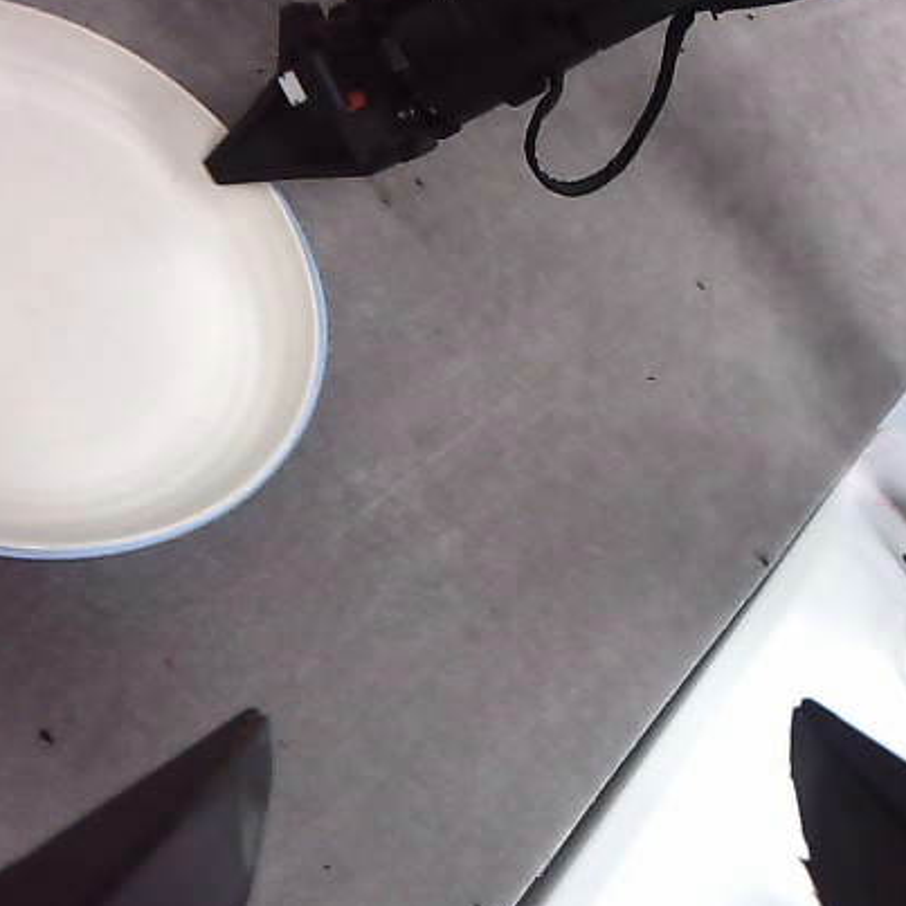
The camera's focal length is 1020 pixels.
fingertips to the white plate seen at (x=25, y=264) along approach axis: 0.252m
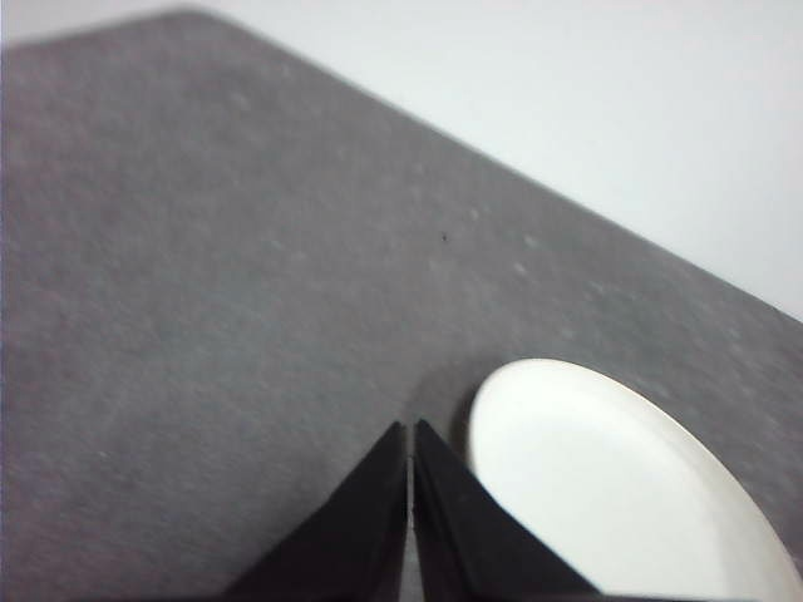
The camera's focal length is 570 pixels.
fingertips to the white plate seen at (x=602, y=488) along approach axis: 0.163m
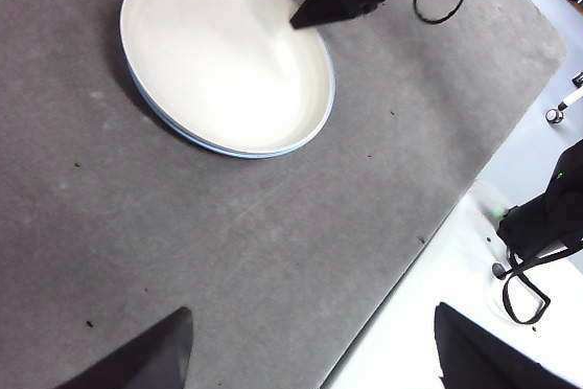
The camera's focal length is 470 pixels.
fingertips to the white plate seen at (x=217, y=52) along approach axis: 0.395m
